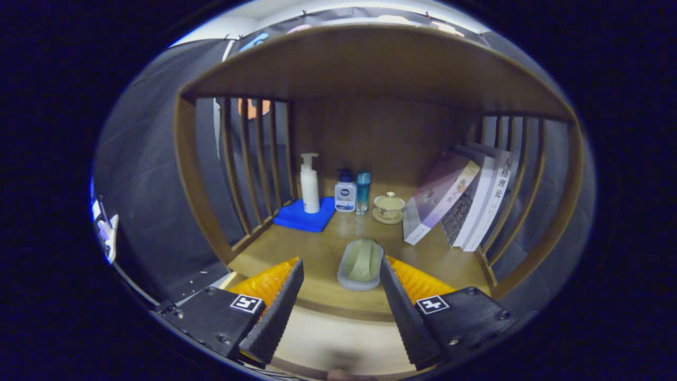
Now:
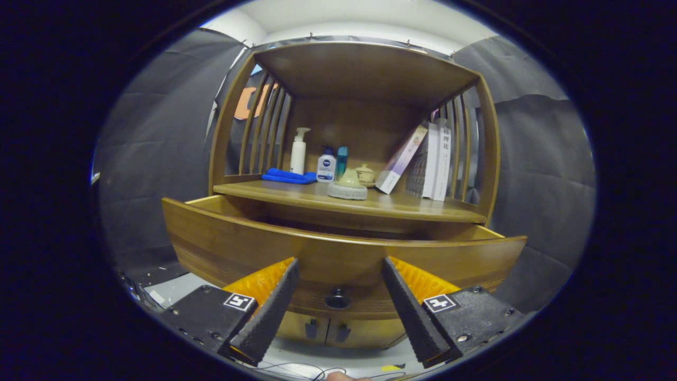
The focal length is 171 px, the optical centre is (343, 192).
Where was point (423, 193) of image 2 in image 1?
[454, 243]
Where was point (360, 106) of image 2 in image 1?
[383, 107]
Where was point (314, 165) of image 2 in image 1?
[331, 192]
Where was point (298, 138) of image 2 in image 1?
[306, 167]
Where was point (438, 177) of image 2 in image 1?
[476, 230]
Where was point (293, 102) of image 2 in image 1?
[292, 111]
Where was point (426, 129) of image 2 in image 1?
[479, 168]
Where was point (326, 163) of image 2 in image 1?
[344, 192]
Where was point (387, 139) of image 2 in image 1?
[422, 154]
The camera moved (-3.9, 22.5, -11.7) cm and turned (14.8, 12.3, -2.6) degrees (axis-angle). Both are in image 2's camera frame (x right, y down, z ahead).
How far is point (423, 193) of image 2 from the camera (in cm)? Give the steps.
Match in image 1: (454, 243)
Lens distortion: too large to triangulate
Estimated depth ~ 42.7 cm
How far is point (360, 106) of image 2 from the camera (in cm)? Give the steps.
Match in image 1: (383, 107)
Lens distortion: too large to triangulate
Estimated depth ~ 54.9 cm
